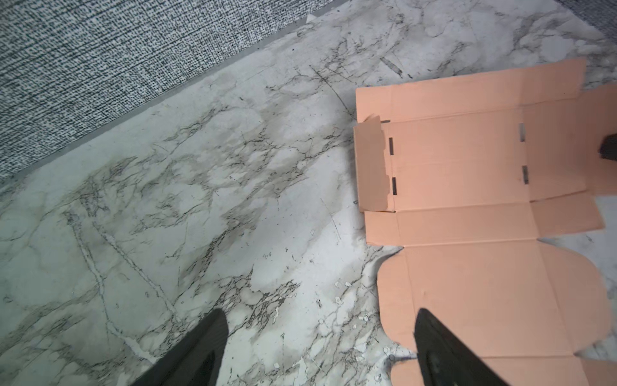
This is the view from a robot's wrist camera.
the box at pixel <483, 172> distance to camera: 9.9 in
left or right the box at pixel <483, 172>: right
